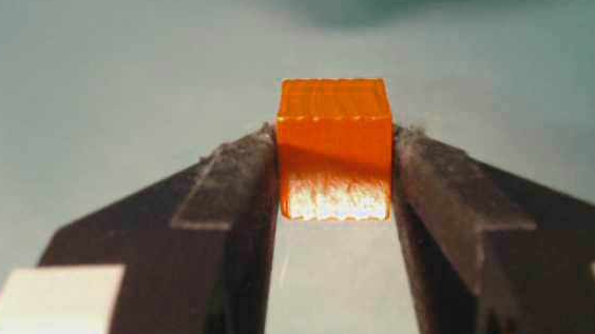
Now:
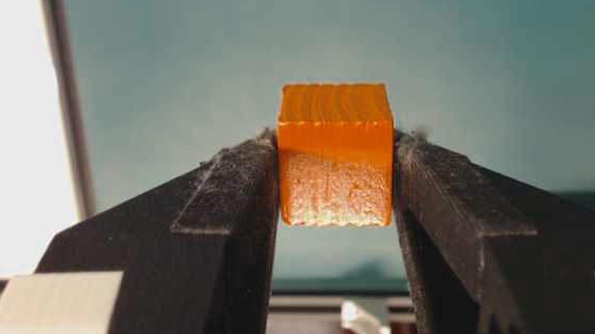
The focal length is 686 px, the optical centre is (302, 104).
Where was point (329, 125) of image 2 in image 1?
moved
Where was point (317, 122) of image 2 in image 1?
moved
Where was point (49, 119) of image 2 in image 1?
out of view
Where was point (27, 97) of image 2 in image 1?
out of view
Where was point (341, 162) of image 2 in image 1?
moved
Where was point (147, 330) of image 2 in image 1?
on the gripper
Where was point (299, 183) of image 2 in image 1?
moved
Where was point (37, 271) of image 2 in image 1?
on the gripper
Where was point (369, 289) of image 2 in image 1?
out of view
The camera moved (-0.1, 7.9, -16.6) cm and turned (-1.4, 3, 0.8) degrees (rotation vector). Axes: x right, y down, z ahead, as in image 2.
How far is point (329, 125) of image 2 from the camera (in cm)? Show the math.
Same point in image 1: it moved, so can't triangulate
Depth ≈ 13.1 cm
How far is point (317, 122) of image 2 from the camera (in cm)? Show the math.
Same point in image 1: it moved, so can't triangulate
Depth ≈ 13.1 cm
